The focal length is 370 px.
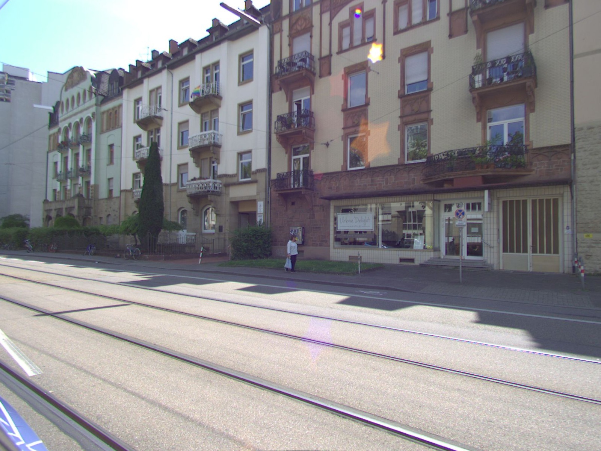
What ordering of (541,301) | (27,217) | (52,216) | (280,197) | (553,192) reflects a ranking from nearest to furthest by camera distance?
1. (541,301)
2. (553,192)
3. (280,197)
4. (52,216)
5. (27,217)

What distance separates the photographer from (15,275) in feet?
46.0

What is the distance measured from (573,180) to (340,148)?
36.5ft

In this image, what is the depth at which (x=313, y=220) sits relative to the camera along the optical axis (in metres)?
22.6

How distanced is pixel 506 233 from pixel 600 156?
4.38m

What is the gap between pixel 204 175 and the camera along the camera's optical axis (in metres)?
28.9

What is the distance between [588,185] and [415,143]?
7.58 metres

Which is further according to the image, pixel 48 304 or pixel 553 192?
pixel 553 192

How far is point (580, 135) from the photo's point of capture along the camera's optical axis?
1480cm

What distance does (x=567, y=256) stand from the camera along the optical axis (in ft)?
48.8

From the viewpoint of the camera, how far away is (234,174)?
27165 mm

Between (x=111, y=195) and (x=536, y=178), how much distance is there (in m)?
37.7

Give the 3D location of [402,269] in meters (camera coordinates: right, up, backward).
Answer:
(4.65, -1.95, -17.03)

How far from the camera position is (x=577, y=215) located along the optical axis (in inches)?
580

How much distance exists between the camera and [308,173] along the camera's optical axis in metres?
22.8

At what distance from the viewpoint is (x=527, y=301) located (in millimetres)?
10046

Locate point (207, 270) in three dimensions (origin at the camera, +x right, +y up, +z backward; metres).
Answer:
(-4.42, -2.05, -17.84)

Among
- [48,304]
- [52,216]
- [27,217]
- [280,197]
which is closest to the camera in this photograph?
[48,304]

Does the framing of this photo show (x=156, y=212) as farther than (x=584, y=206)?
Yes

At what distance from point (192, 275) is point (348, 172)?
10.4 m

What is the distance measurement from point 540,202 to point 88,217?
132 feet

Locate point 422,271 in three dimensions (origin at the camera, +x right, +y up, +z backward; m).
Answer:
(5.28, -1.94, -16.29)

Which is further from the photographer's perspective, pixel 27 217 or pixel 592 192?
pixel 27 217
